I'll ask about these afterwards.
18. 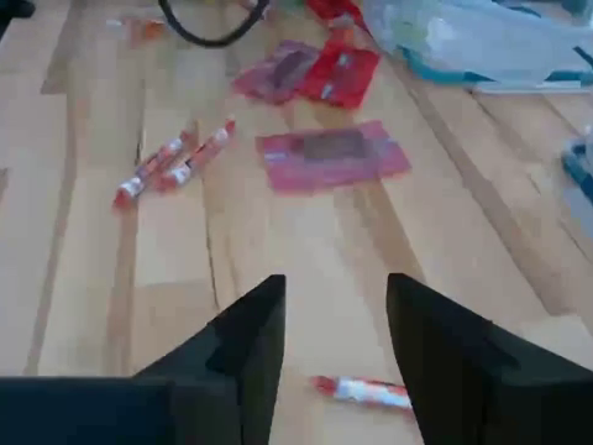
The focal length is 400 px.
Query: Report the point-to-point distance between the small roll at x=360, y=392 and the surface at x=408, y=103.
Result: ~279 mm
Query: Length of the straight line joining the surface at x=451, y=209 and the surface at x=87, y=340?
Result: ~250 mm
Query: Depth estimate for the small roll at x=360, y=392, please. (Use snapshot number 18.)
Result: ~200 mm
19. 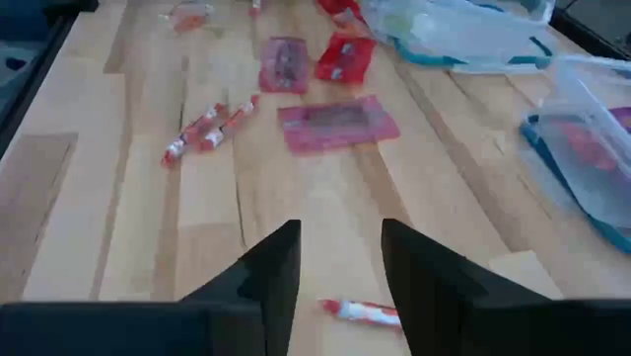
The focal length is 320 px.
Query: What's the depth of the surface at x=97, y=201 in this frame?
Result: ~239 mm
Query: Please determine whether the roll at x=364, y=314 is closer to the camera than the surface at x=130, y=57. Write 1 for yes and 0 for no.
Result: 1
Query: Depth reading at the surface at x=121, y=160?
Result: ~267 mm
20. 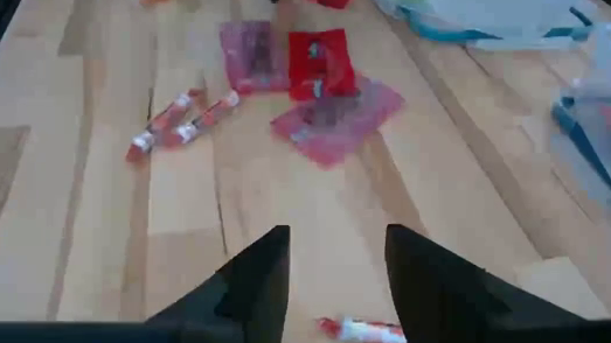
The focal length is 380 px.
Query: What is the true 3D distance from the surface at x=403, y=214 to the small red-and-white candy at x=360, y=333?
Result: ~90 mm
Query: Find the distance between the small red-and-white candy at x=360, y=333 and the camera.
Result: ~199 mm
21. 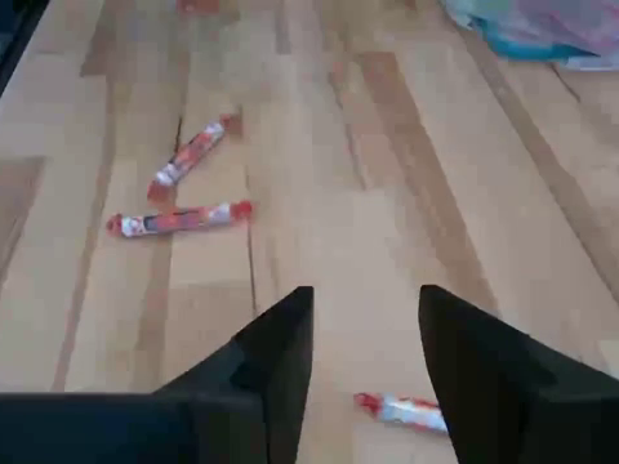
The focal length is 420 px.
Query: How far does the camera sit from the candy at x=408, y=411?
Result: ~186 mm
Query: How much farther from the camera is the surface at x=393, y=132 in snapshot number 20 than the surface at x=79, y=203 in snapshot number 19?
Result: 74 mm
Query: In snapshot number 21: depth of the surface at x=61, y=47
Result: ~372 mm
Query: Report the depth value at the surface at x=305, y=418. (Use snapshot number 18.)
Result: ~196 mm
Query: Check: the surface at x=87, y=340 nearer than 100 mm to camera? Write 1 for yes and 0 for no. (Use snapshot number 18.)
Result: 0
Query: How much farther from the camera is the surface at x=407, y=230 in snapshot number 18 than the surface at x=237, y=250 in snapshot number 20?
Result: 47 mm
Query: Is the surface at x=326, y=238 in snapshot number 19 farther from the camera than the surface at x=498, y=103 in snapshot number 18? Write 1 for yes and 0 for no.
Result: 0
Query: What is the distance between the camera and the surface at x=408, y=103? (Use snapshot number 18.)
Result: ~381 mm
